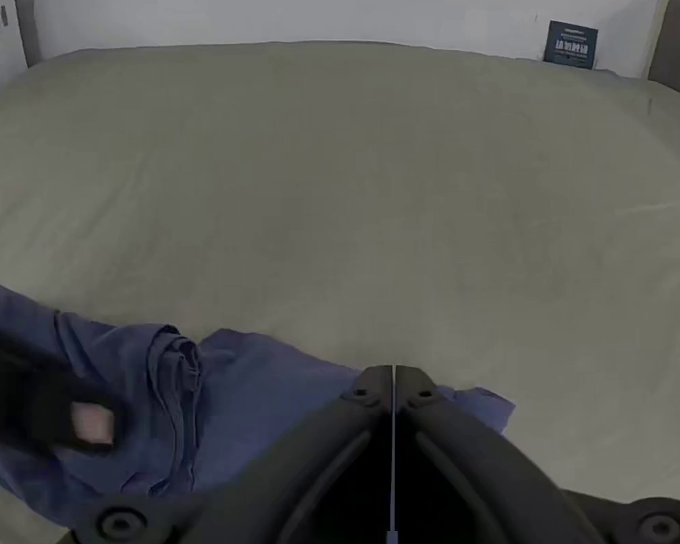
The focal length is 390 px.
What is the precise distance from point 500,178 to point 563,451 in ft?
1.074

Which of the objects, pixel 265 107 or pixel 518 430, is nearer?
pixel 518 430

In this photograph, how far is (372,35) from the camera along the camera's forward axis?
0.982 metres

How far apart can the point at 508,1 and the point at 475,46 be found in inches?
6.85

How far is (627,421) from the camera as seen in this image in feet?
0.742

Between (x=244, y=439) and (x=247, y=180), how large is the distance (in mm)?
295

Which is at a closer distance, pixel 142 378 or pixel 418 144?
pixel 142 378

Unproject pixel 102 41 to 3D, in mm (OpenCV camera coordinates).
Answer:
(-871, -740, 1044)

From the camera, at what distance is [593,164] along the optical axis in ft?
1.496

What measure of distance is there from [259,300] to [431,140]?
331mm

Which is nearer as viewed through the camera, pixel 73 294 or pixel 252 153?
pixel 73 294

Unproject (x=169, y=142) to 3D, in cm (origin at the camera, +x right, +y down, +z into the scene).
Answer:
(-24.6, -17.1, 50.0)

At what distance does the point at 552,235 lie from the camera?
0.362 meters

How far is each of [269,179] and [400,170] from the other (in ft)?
0.510

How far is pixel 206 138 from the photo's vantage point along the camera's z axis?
0.509 m

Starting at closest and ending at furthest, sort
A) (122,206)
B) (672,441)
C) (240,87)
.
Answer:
(672,441), (122,206), (240,87)

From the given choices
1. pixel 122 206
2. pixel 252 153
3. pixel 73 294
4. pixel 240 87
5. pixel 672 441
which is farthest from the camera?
pixel 240 87

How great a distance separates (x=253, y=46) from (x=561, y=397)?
40.90 inches

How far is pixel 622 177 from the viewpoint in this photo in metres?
0.432

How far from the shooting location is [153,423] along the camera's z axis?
217mm

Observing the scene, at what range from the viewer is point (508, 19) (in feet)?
2.915

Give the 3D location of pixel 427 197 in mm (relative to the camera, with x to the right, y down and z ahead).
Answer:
(95, -81, 411)

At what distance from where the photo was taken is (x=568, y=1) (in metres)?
0.808
